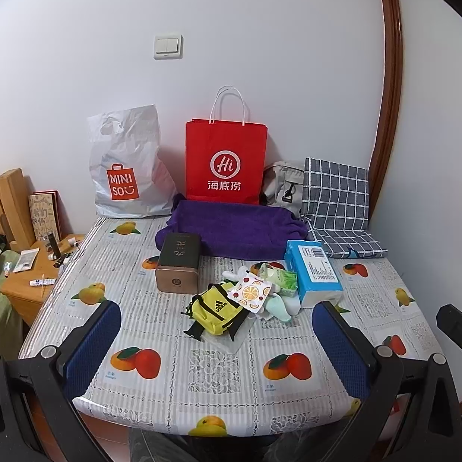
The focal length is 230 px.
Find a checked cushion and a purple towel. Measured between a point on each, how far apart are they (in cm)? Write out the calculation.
Checked cushion: pixel (336, 202), depth ≈ 63.5 cm
Purple towel: pixel (232, 228), depth ≈ 63.4 cm
Difference in the image plane ≈ 33.5 cm
Depth difference = 63.5 - 63.4 = 0.1 cm
Distance = sqrt(difference in the image plane^2 + depth difference^2) = sqrt(33.5^2 + 0.1^2) = 33.5 cm
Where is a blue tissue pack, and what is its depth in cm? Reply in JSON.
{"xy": [313, 273], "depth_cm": 42.7}
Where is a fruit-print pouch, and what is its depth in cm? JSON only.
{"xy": [250, 293], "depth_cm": 38.0}
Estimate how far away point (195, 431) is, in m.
0.234
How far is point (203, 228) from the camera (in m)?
0.624
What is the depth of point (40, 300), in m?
0.552
